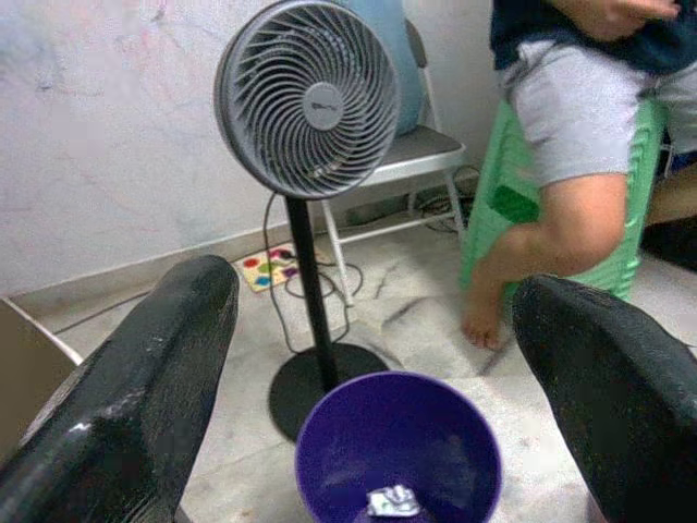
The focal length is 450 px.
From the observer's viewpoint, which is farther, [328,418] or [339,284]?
[339,284]

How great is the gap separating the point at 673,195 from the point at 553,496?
28.10 inches

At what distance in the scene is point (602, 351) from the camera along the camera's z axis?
71 mm

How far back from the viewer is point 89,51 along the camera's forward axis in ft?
3.62

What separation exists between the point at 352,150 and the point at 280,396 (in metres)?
0.61

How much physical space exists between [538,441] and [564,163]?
1.802ft

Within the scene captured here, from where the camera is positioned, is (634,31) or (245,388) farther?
(245,388)

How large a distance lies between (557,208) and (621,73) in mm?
266

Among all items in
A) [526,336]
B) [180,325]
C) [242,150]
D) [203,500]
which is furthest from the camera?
[203,500]

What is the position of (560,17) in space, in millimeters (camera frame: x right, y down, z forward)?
(374, -432, 787)

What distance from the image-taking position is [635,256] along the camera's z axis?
108.8cm

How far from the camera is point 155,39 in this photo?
45.09 inches

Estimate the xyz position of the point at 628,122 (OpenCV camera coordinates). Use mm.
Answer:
(476, -236, 754)

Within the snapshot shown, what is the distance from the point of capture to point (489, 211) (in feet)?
3.67

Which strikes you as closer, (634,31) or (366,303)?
(634,31)

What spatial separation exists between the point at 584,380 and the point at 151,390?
70 millimetres

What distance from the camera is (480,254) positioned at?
1188 mm

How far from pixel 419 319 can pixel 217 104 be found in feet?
2.65

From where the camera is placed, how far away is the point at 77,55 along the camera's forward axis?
1.10 m

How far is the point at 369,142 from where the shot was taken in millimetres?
645

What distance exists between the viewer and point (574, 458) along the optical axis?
0.08 metres

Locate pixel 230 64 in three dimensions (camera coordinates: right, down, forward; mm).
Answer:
(-144, -233, 528)

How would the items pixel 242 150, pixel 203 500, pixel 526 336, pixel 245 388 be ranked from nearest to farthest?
pixel 526 336 < pixel 242 150 < pixel 203 500 < pixel 245 388
